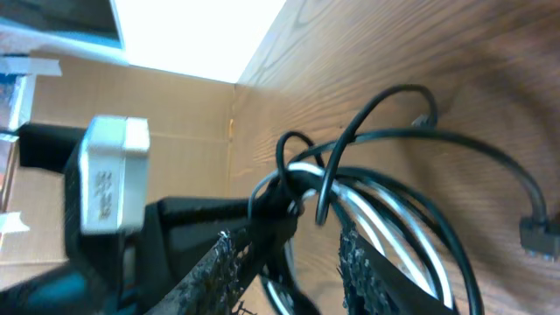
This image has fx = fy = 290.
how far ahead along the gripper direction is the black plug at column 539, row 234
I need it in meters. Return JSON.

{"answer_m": 0.060}

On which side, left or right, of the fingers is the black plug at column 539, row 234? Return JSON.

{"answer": "right"}

